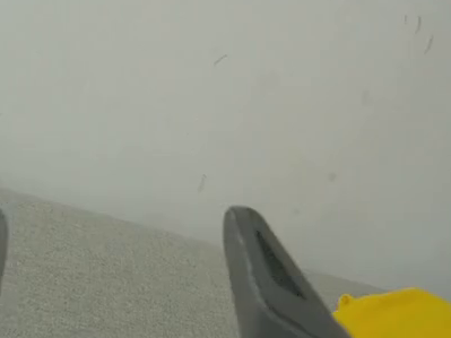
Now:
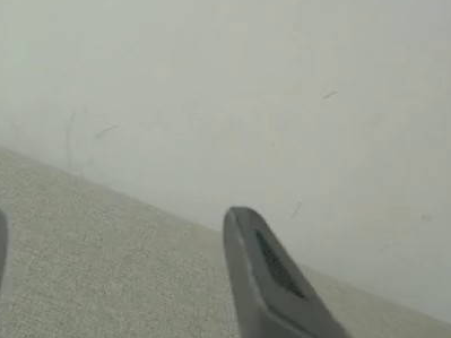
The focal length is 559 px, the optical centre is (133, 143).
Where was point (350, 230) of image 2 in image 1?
[259, 198]
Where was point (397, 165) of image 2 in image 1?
[298, 126]
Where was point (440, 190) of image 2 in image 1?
[343, 147]
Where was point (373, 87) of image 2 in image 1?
[266, 47]
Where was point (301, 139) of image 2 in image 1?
[198, 109]
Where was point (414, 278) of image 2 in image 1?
[327, 239]
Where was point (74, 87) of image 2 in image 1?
out of view
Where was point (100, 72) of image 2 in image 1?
out of view
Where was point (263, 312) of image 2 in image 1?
on the gripper
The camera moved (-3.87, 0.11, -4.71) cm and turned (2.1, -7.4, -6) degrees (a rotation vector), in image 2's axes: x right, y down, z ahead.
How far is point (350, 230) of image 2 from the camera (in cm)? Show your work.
In image 1: (259, 198)
Lens distortion: small
Corrected for the turn = (259, 198) rotated by (-2.1, 7.4, 6) degrees = (330, 239)
Disparity in x = 330 - 350 = -20 px
Pixels from centre = 330 - 133 = 197 px
Depth = (focal length * move right - pixels from centre * move ahead) / disparity = (559 * (-3.87) - 197 * (-4.71)) / (-20) = (-2163.33 - (-927.87)) / (-20) = -1235.46 / (-20) = 61.8 cm
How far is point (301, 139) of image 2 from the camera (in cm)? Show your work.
In image 1: (198, 109)
Lens distortion: small
Corrected for the turn = (198, 109) rotated by (-2.1, 7.4, 6) degrees = (275, 140)
Disparity in x = 275 - 301 = -26 px
Pixels from centre = 275 - 133 = 142 px
Depth = (focal length * move right - pixels from centre * move ahead) / disparity = (559 * (-3.87) - 142 * (-4.71)) / (-26) = (-2163.33 - (-668.82)) / (-26) = -1494.51 / (-26) = 57.5 cm
